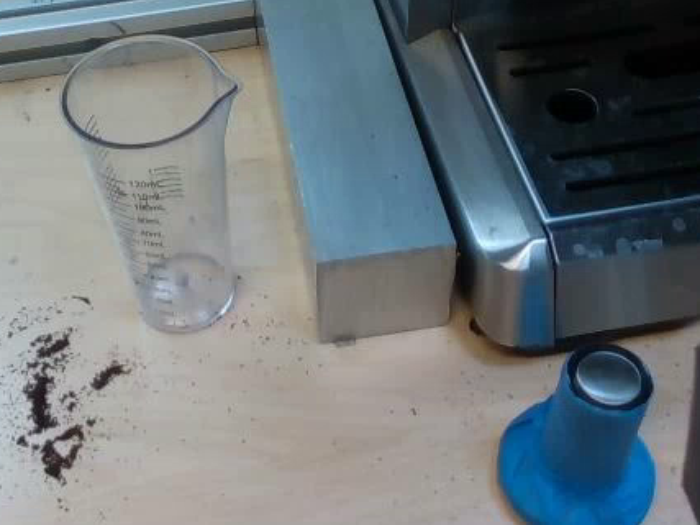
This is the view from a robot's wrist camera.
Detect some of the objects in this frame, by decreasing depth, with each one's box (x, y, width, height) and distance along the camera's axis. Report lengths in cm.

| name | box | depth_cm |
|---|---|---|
| spilled coffee grounds | [23, 372, 34, 61] | 37.8 |
| clear plastic measuring cup | [61, 36, 178, 295] | 35.5 |

